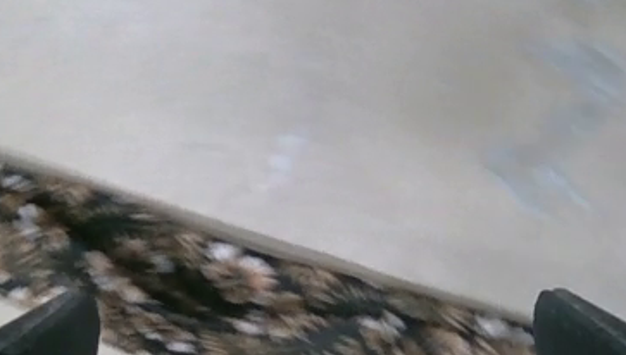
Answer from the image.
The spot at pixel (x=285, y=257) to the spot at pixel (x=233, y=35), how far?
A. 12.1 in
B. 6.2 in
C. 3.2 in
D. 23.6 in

C.

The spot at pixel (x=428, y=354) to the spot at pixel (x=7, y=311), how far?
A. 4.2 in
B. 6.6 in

B.

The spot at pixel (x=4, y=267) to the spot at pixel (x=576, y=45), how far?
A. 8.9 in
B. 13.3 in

A.

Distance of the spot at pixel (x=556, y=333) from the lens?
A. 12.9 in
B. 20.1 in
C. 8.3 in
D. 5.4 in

D.

